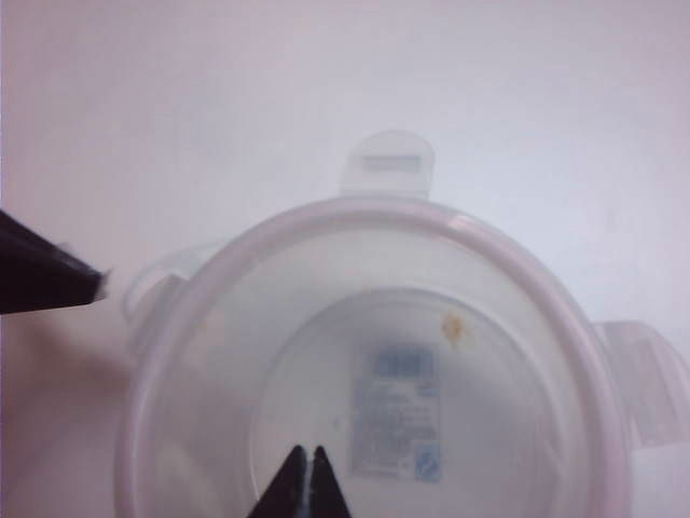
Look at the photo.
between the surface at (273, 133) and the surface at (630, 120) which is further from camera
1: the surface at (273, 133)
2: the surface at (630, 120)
1
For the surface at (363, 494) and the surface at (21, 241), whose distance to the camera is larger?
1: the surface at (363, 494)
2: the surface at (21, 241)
1
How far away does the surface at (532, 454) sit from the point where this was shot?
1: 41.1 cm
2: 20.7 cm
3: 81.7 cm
2
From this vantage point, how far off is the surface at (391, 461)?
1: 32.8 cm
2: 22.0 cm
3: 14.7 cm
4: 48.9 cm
2
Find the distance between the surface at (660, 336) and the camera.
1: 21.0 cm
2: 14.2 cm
1
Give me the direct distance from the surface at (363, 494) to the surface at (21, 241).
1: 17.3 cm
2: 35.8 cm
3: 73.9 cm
1
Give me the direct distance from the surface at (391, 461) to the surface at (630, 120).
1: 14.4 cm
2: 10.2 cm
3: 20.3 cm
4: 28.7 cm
3
